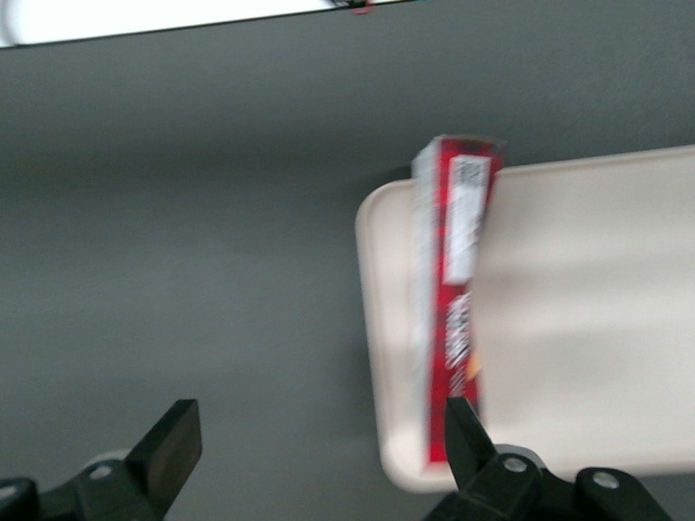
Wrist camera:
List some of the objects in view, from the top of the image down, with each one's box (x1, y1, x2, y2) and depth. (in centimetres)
- red toothpaste box: [413, 136, 506, 463], 27.4 cm
- beige plastic tray: [356, 147, 695, 492], 35.9 cm

